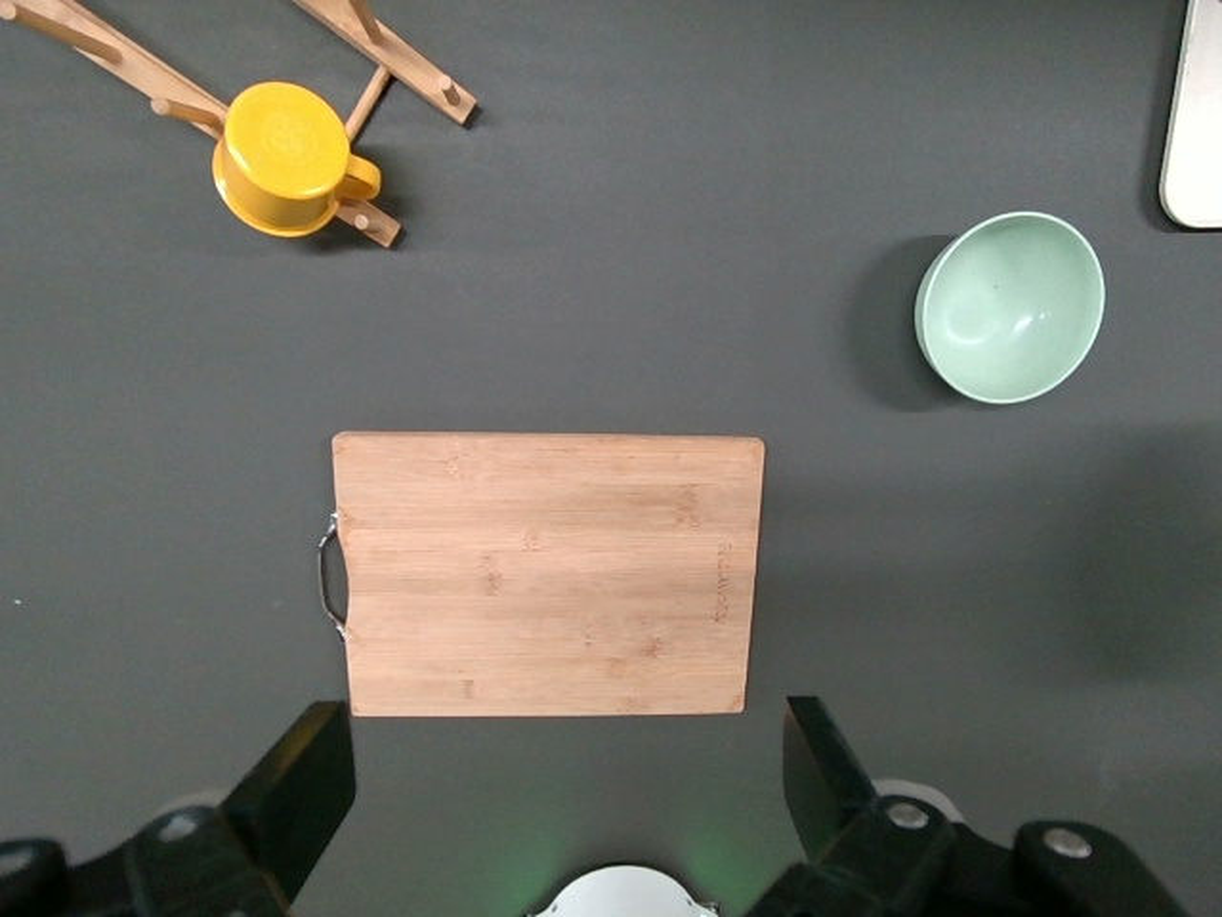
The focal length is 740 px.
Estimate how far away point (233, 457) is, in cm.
56.9
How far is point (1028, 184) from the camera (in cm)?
55.8
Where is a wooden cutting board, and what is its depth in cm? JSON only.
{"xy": [537, 574], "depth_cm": 59.6}
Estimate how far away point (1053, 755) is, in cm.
68.0
